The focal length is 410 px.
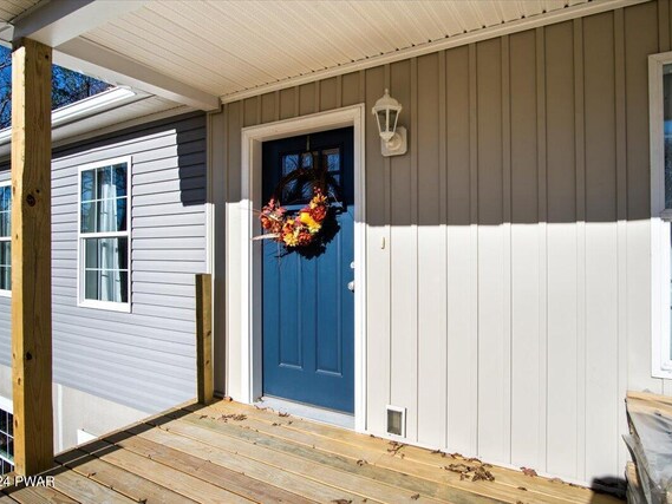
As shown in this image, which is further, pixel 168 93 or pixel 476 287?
pixel 168 93

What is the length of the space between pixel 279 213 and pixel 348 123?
0.85m

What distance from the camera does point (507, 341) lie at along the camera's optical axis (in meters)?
2.28

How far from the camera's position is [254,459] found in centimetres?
241

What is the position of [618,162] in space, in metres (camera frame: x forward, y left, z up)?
(2.01, -1.42, 0.45)

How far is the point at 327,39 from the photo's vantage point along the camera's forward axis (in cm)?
246

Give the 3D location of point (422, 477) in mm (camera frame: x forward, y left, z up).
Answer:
(2181, -465, -1212)

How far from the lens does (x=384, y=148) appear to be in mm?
2635

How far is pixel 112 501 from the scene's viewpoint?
2.06m

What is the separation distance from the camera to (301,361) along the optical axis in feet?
10.2

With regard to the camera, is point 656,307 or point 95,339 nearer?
point 656,307

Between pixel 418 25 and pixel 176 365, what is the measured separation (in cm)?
344

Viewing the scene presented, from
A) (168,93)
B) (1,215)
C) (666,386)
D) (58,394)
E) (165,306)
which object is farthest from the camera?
(1,215)

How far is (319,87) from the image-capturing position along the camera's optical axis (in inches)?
116

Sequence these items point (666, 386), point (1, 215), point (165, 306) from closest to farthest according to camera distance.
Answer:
1. point (666, 386)
2. point (165, 306)
3. point (1, 215)

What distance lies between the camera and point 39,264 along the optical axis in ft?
7.82

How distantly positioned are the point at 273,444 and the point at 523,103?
99.6 inches

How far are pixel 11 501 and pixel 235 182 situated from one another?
238 centimetres

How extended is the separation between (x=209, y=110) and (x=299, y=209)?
1.24 metres

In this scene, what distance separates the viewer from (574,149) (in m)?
2.12

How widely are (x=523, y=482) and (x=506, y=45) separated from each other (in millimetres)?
2384

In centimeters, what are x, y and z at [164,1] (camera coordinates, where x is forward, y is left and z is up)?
(213, 89, 130)
